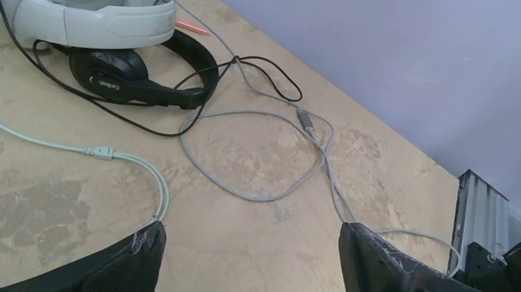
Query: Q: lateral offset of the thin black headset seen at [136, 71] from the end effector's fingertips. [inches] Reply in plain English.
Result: Looks like 6.1 inches to the left.
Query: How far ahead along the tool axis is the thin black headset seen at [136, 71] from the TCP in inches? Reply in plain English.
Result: About 11.0 inches along the axis.
